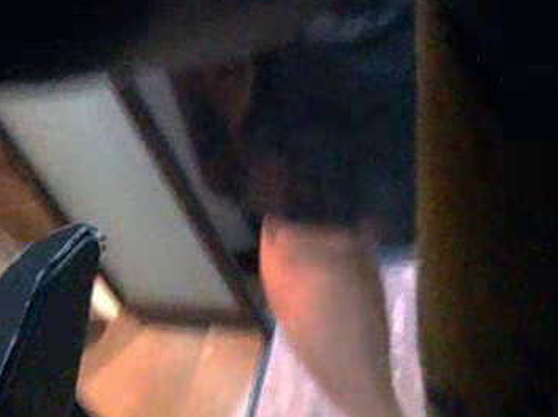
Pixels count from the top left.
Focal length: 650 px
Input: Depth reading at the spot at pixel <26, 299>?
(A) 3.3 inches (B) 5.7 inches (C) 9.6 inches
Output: (A) 3.3 inches
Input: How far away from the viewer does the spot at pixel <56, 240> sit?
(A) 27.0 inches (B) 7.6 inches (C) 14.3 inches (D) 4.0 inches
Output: (D) 4.0 inches
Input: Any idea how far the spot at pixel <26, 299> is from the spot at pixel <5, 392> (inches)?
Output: 0.6 inches
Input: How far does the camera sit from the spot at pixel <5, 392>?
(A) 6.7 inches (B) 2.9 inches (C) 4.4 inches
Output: (B) 2.9 inches
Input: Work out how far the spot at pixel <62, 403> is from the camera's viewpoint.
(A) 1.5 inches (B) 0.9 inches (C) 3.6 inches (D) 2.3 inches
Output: (C) 3.6 inches
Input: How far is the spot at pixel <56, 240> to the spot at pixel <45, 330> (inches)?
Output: 0.8 inches
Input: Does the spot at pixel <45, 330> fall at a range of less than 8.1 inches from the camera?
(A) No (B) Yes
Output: (B) Yes
